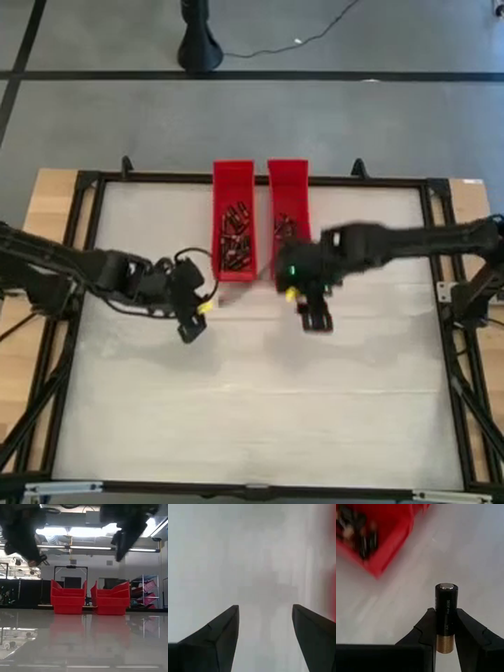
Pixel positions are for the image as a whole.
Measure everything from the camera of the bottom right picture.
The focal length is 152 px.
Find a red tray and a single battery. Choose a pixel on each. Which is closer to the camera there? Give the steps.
Red tray: pixel (387, 550), depth ≈ 19.3 cm
Single battery: pixel (446, 616), depth ≈ 9.4 cm
Comparison: 9.4 < 19.3
Closer to the camera: single battery
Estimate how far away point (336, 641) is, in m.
0.204
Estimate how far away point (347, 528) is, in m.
0.223
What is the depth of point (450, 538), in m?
0.270
